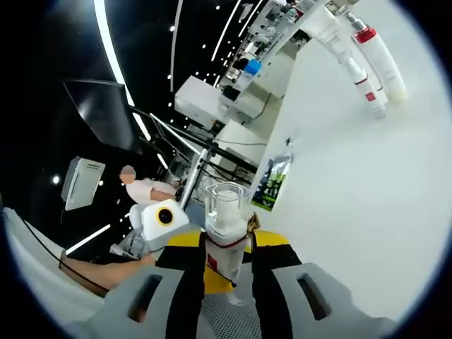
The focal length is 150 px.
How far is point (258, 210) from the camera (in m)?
0.378
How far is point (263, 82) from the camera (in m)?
2.636
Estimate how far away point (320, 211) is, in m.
0.202
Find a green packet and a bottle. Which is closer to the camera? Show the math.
Green packet: at (270, 182), depth ≈ 39.1 cm
Bottle: at (224, 236), depth ≈ 9.4 cm
Compare the depths: 9.4 < 39.1
Answer: bottle
